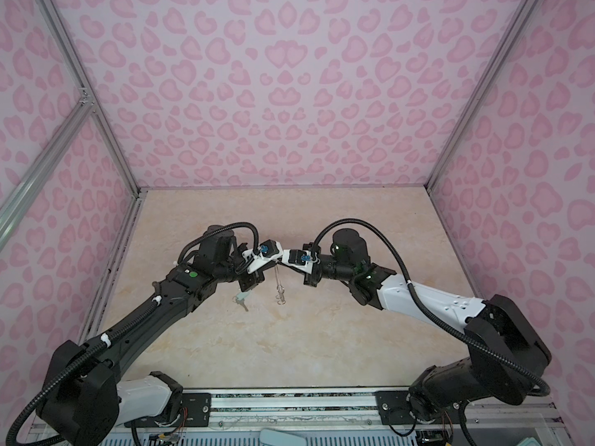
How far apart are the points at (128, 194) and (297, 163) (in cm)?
68.6
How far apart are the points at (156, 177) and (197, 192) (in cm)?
17.4
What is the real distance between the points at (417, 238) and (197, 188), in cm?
85.2
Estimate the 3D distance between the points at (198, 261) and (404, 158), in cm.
90.8
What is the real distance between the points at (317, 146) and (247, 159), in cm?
26.6
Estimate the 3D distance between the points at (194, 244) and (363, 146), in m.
0.796
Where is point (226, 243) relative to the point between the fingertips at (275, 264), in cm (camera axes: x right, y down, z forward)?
-10.3, -6.8, -15.1
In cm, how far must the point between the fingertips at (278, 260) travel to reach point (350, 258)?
20.6
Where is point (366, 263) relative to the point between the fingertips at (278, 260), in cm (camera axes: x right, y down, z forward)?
18.7, -1.2, -12.5
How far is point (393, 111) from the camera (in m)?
1.019
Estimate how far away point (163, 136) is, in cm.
108.5
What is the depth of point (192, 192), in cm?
123.3
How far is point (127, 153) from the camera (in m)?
1.142
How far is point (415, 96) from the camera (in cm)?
98.2
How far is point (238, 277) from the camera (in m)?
0.694
